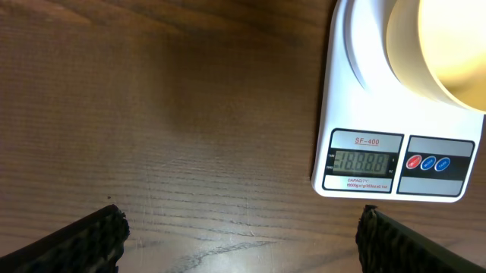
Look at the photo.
Input: in gripper-cam coordinates, is the scale seen at <357, 91> an up move or a down move?
A) down
B) up
Output: B
Input: In the wrist cam, what up/down offset separates the end effector's pointing axis from the bowl seen at <440, 45>?
A) up 5.2 cm
B) down 5.2 cm
Output: A
Input: Looking at the gripper, is the scale seen at <357, 91> off to its left or its right?
A) left
B) right
Output: B
Input: How far must the arm move sideways so the gripper is aligned with the bowl seen at <440, 45>?
A) left 15.4 cm
B) right 15.4 cm
Output: B
Input: How far ahead of your fingertips is the bowl seen at <440, 45>, counting only the way the gripper faces?
A) 13.2 cm
B) 41.2 cm
C) 72.6 cm
D) 23.4 cm
Output: A
Input: Advance the TCP 30 cm along its approach direction: would it remain short of the scale seen at <357, 91>?
A) Yes
B) No
Output: B
